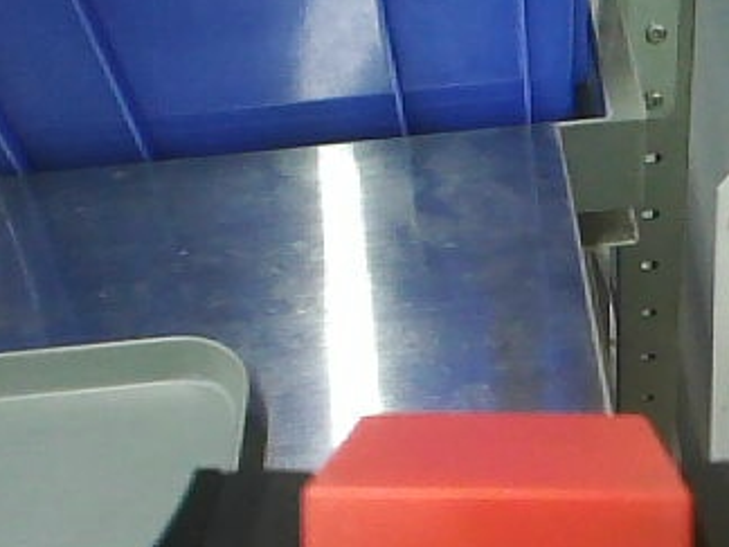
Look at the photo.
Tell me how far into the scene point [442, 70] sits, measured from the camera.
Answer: 55.1 centimetres
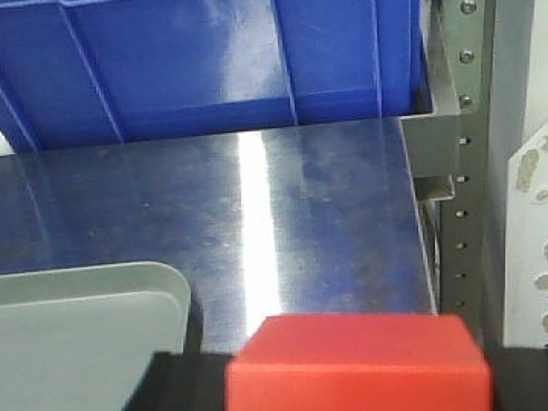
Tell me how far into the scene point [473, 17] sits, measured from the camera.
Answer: 66.7 centimetres
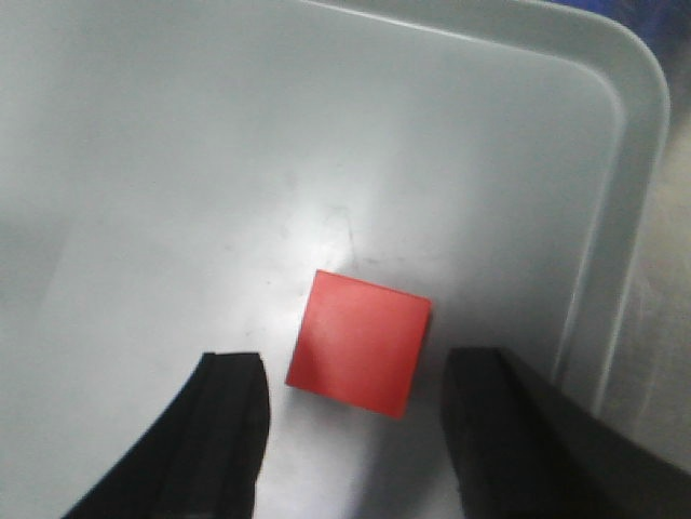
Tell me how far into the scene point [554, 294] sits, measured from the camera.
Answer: 18.1 centimetres
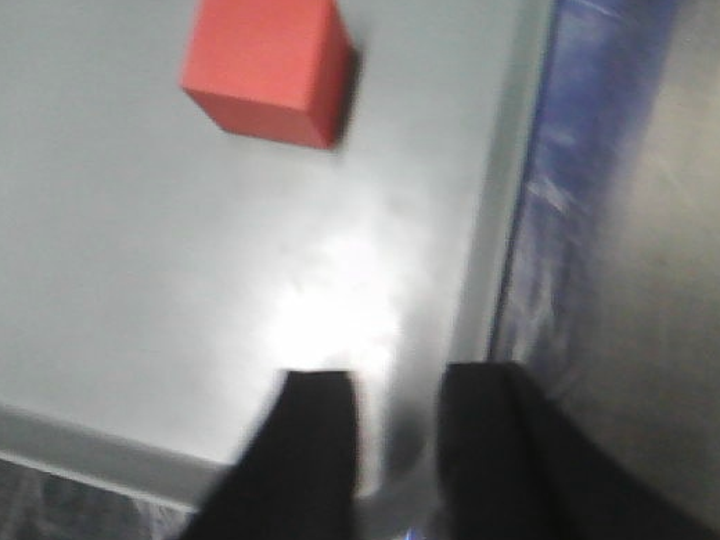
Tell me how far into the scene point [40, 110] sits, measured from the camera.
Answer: 22.5 centimetres
